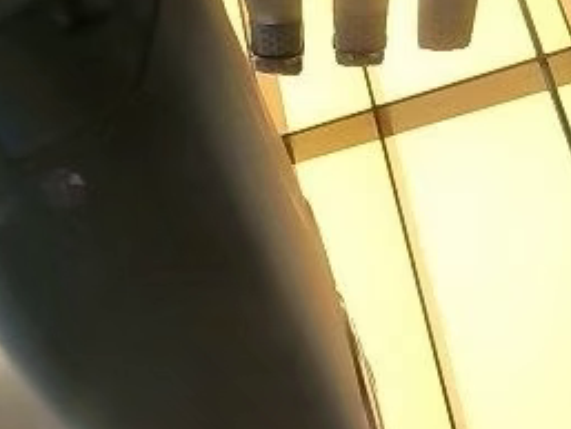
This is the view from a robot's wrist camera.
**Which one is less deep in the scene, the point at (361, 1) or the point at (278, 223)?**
The point at (278, 223).

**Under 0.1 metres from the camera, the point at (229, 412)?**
Yes.

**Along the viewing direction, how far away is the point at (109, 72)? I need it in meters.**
0.052 metres.

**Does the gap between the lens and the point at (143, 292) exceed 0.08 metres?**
No.

